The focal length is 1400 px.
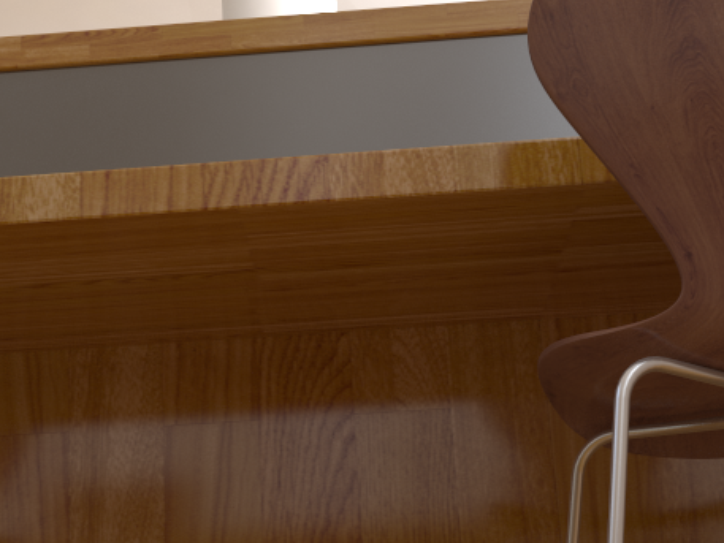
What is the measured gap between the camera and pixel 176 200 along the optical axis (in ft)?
4.33

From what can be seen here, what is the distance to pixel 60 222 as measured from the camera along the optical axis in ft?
4.33

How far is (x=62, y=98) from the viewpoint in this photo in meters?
1.90

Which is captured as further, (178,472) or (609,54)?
(178,472)

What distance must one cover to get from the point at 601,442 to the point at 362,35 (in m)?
0.76

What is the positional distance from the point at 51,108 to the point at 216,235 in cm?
62

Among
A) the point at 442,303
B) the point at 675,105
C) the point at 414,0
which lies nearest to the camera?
the point at 675,105

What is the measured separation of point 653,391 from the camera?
123 centimetres

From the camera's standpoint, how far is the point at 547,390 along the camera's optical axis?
1.33 m

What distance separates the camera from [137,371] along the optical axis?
1735 millimetres

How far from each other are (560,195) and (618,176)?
187 mm

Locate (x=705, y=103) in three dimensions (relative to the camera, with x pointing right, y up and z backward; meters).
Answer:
(0.28, 0.13, -1.15)

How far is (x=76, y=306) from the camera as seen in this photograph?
157 cm

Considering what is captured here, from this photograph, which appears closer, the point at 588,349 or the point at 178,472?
the point at 588,349

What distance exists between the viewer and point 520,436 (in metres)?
1.70

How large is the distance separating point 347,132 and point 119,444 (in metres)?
0.51

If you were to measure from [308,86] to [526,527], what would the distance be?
0.66 metres

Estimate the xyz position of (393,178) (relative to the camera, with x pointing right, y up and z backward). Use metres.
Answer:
(0.03, 0.09, -1.32)

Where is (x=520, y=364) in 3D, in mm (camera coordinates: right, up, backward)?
(193, -115, -1722)

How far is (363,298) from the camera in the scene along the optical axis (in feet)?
5.28

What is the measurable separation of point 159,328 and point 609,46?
0.73 metres

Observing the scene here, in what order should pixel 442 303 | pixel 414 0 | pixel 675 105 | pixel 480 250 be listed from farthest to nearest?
pixel 414 0 > pixel 442 303 > pixel 480 250 > pixel 675 105

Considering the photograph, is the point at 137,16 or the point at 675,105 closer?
the point at 675,105
